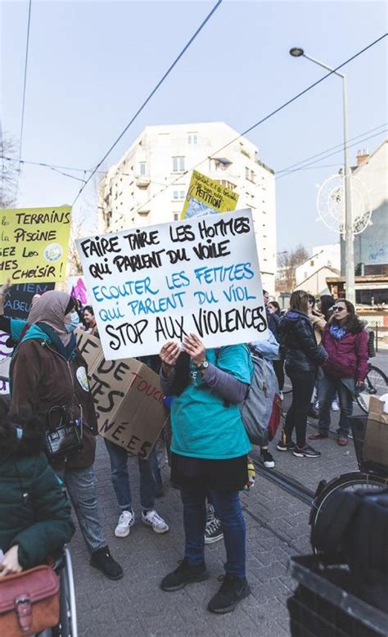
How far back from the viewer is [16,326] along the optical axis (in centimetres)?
373

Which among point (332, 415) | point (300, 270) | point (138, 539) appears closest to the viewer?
point (138, 539)

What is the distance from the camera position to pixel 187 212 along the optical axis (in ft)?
16.6

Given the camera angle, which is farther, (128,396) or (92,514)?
(128,396)

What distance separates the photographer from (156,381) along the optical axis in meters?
3.70

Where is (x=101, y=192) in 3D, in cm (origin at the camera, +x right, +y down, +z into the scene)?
(-916, -1257, 4525)

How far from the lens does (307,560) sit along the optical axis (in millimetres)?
1526

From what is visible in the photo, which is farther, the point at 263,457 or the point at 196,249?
the point at 263,457

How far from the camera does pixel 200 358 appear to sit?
252 cm

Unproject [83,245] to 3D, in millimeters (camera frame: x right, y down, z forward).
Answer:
(-692, -457, 2840)

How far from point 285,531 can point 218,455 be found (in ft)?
4.60

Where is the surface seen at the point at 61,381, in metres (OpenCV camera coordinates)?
(-0.80, 0.39, 2.77)

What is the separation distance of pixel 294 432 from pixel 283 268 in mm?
69127

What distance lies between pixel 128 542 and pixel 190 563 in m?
0.75

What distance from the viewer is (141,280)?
9.16ft

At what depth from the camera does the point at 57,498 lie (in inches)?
82.0

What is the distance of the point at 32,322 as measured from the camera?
9.48 feet

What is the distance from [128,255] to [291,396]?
6.51 meters

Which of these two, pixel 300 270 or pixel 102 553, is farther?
pixel 300 270

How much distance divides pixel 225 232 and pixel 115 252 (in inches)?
27.4

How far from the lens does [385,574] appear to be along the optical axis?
135 centimetres

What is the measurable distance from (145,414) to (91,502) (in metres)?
0.85

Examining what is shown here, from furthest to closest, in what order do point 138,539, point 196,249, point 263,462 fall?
point 263,462 → point 138,539 → point 196,249
